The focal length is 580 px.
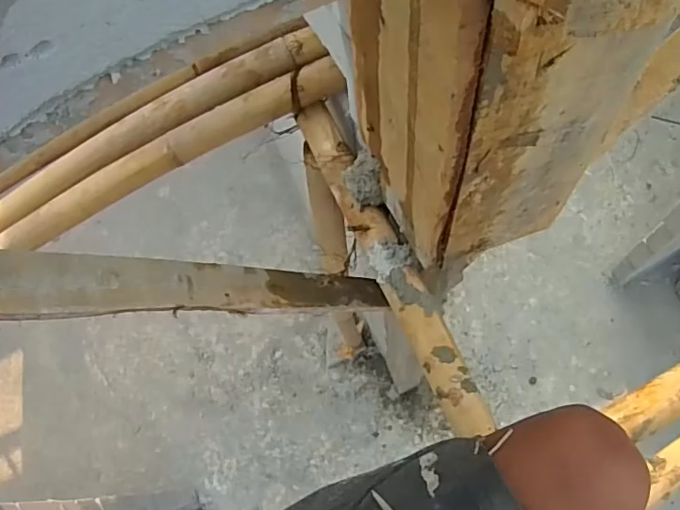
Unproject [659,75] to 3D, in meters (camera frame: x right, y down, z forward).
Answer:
(0.392, -0.238, 0.628)

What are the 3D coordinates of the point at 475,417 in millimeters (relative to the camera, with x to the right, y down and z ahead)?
(169, 203, 696)

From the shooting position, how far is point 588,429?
1.106 ft

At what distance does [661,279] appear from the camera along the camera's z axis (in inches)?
89.39

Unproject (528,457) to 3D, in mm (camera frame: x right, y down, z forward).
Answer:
(117, 125, 332)

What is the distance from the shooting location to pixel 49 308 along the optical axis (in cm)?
43.7

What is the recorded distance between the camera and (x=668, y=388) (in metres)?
0.64

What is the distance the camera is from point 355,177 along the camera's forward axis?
0.79 metres

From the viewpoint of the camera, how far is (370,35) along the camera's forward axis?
48.6cm

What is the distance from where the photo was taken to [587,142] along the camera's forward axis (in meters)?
0.54

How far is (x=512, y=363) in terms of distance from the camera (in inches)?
88.54

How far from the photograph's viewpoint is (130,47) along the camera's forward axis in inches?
8.44
